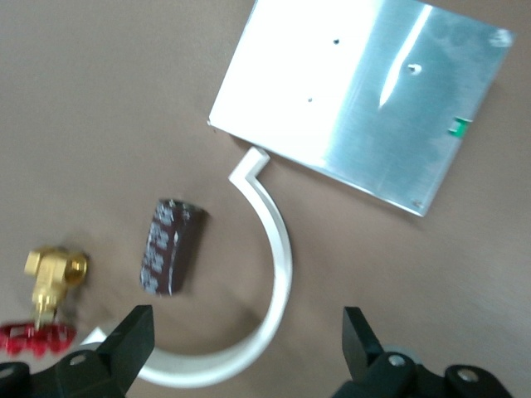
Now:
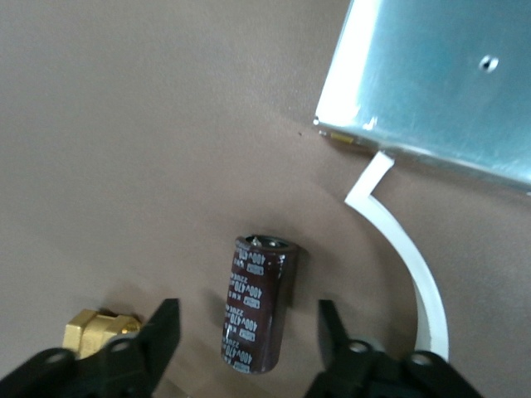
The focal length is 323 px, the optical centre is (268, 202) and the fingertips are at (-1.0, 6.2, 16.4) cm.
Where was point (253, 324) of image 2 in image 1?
[161, 258]
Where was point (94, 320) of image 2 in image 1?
[51, 253]
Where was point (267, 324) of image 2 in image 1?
[171, 258]
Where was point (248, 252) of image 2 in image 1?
[162, 208]
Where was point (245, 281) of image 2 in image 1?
[158, 228]
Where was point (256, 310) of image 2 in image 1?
[164, 249]
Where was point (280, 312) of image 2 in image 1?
[182, 252]
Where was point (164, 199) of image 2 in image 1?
[113, 167]
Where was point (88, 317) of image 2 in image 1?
[47, 249]
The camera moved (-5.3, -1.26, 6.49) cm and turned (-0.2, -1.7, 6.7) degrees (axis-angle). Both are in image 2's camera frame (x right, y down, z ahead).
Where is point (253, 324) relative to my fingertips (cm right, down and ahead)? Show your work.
In image 1: (161, 258)
Lens distortion: small
With the camera's turn undone = (161, 258) rotated by (0.2, 1.7, -6.7) degrees = (179, 268)
Parallax in x = 179 - 253 = -74 px
Pixels from centre = 179 - 268 = -89 px
Depth = (focal length · move right - pixels from centre · move ahead) / parallax = (323 · (-5.3) - (-89) · 6.49) / (-74) = (-1711.9 - (-577.61)) / (-74) = -1134.29 / (-74) = 15.3 cm
Right of the camera = (x - centre x) · depth / focal length = (253 - 268) · 15.3 / 323 = -0.7 cm
Down from the camera = (y - centre y) · depth / focal length = (324 - 202) · 15.3 / 323 = 5.8 cm
From the fingertips = (right, down, depth) - fingertips = (-0.7, 5.8, 15.3) - (-1.0, 6.2, 16.4) = (0.3, -0.4, -1.1) cm
Between the fingers? yes
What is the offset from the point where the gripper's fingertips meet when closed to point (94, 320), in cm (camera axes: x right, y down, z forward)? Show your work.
In image 1: (51, 253)
Lens distortion: small
With the camera's turn undone = (51, 253) rotated by (0.2, 1.7, -6.7) degrees = (72, 275)
Parallax in y = 275 - 320 = -45 px
Pixels from centre = 275 - 202 = 73 px
Depth = (focal length · move down - pixels from centre · move ahead) / parallax = (323 · (-1.26) - 73 · 6.49) / (-45) = (-406.98 - 473.77) / (-45) = -880.75 / (-45) = 19.6 cm
Right of the camera ≈ -10.7 cm
Down from the camera ≈ 7.3 cm
From the fingertips = (right, down, depth) - fingertips = (-10.7, 7.3, 19.6) - (-1.0, 6.2, 16.4) = (-9.7, 1.1, 3.2) cm
Between the fingers? no
